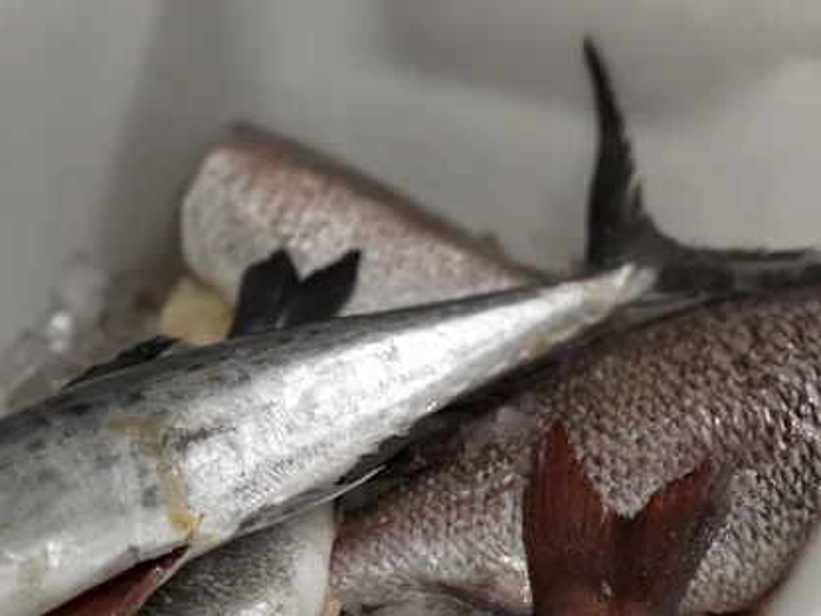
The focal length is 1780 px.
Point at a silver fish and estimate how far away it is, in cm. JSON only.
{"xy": [645, 422], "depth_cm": 51.7}
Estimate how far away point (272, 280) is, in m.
0.58
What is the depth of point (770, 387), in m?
0.51
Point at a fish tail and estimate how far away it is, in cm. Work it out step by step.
Position in the image: (655, 246)
Opposite edges: (596, 163), (764, 290)
Apparent size = √((764 - 596)² + (290 - 163)²) = 211 px
Actual size ≈ 7.2 cm
Depth = focal length · actual size / apparent size = 1780 · 7.2 / 211 = 60.7 cm
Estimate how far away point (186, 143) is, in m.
0.68
